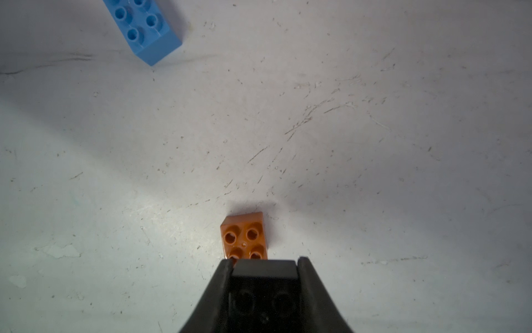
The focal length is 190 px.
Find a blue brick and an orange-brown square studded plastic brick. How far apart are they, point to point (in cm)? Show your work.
Blue brick: at (152, 39), depth ≈ 13.4 cm
Orange-brown square studded plastic brick: at (241, 228), depth ≈ 13.9 cm
Difference across the image ≈ 14.2 cm
Depth difference = 13.9 − 13.4 = 0.5 cm
Total distance = √(difference across the image² + depth difference²) = √(14.2² + 0.5²) = 14.2 cm
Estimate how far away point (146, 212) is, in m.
0.159
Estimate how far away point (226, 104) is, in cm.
15.4
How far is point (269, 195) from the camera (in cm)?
15.6
